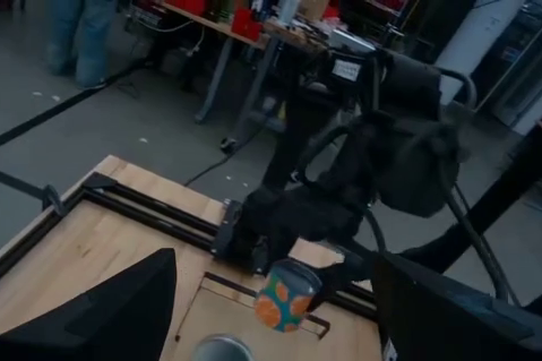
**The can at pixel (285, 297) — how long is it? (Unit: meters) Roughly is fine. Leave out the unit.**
0.09

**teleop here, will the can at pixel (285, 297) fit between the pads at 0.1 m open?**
yes

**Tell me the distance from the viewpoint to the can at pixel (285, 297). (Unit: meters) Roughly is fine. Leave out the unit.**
0.41

